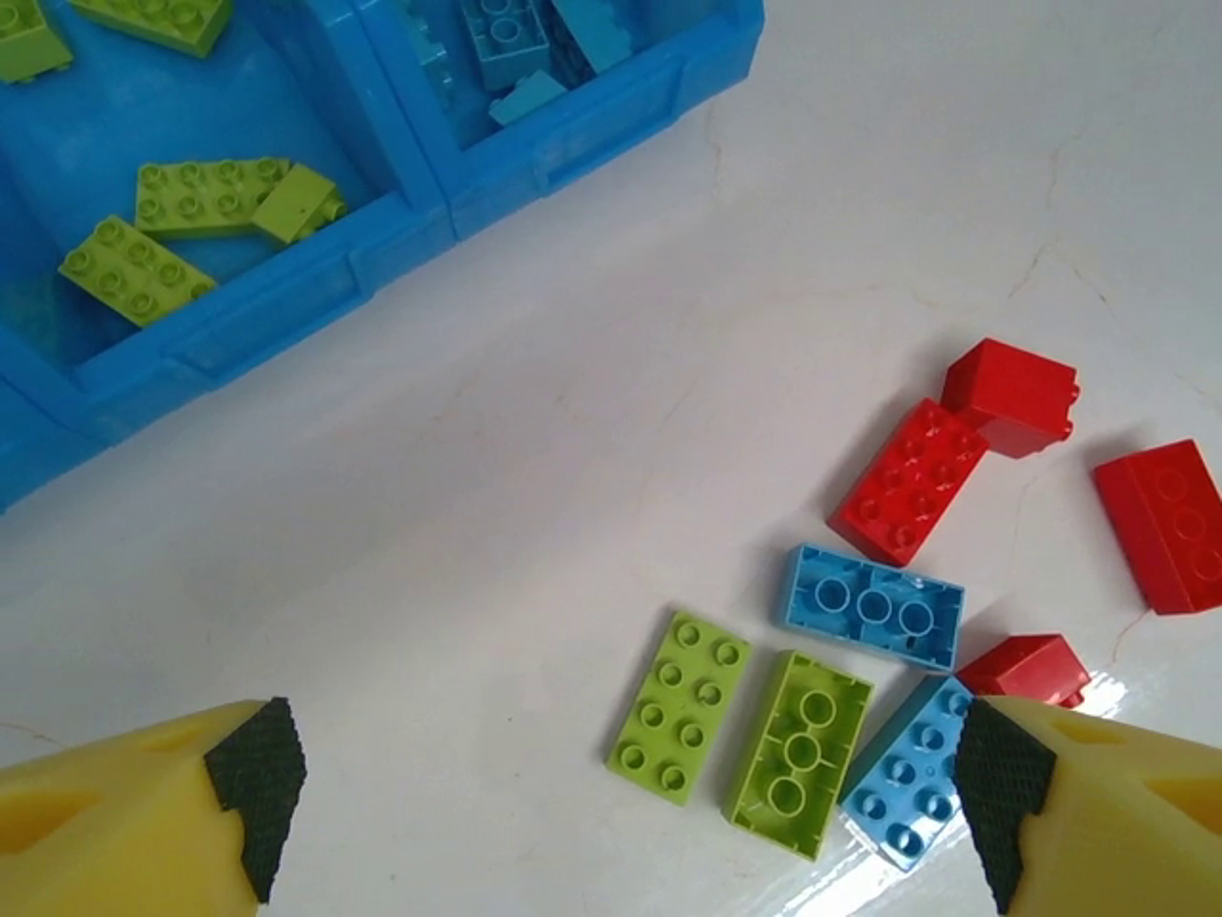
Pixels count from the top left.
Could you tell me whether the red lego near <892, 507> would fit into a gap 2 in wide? Yes.
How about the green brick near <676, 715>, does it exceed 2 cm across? Yes.
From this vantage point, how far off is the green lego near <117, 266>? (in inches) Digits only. 12
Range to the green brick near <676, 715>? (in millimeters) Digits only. 276
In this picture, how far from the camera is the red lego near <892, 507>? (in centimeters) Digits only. 29
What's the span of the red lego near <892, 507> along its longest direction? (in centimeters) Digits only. 6
